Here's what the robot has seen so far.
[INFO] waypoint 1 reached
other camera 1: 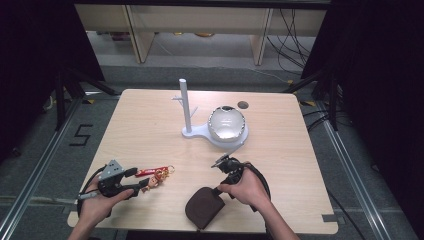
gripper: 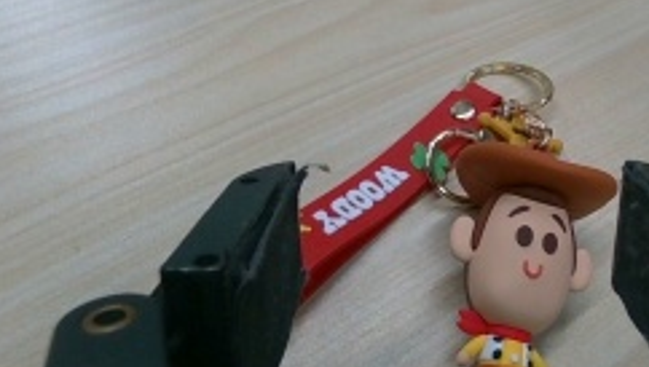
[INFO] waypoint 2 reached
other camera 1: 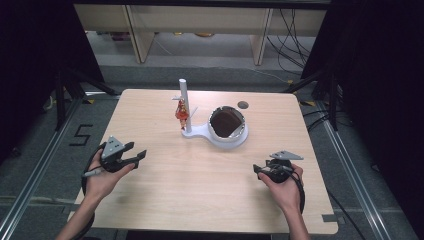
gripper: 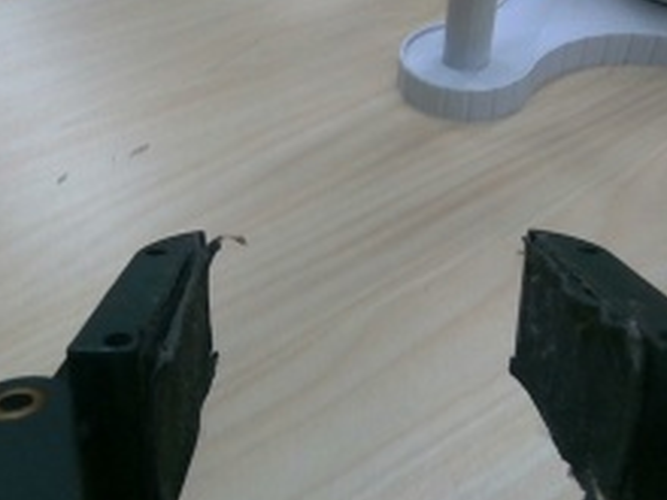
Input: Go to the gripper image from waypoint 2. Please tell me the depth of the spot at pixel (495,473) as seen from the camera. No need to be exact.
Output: ~169 mm
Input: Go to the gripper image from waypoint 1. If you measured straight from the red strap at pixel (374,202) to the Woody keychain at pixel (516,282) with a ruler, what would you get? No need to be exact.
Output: ~45 mm
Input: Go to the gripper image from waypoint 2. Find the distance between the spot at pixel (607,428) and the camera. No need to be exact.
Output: ~79 mm
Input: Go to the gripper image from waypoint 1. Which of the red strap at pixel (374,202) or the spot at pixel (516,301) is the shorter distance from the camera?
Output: the spot at pixel (516,301)
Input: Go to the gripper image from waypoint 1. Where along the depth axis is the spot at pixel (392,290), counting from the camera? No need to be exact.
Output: ~147 mm
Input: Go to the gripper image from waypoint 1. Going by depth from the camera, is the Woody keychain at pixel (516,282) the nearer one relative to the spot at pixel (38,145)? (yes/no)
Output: yes
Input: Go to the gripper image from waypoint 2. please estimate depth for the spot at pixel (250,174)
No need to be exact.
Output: ~254 mm
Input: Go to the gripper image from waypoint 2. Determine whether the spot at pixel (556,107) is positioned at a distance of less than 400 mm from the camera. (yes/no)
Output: yes
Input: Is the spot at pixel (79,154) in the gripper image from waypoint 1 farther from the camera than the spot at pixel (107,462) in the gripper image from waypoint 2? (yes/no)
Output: yes
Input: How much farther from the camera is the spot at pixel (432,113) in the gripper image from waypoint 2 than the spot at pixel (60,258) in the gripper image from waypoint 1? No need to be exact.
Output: 121 mm
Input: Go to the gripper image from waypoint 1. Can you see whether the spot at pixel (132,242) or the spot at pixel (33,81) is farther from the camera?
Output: the spot at pixel (33,81)
